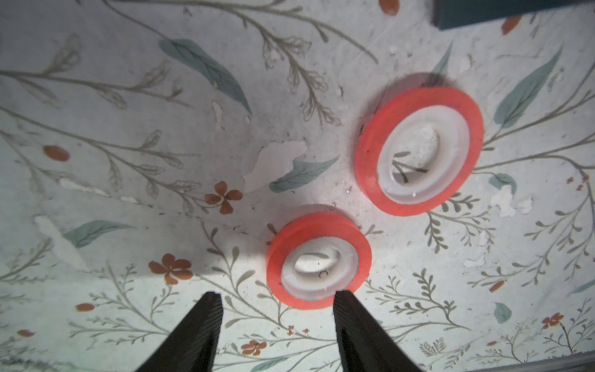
Tell me which of pixel 444,232 and the drawer at 496,11 is more distant from the lens.
1: pixel 444,232
2: the drawer at 496,11
1
Tell me if pixel 451,50 is beyond 2 inches from the camera.
1: Yes
2: No
1
What distance is there between pixel 103,46 and the drawer at 496,11?
1: 5.2 inches
2: 27.8 inches
3: 9.1 inches
4: 15.9 inches
1
So how far away from us is pixel 103,46 in this picture?
1: 2.6 inches
2: 5.4 inches
3: 1.3 inches
4: 0.6 inches
1
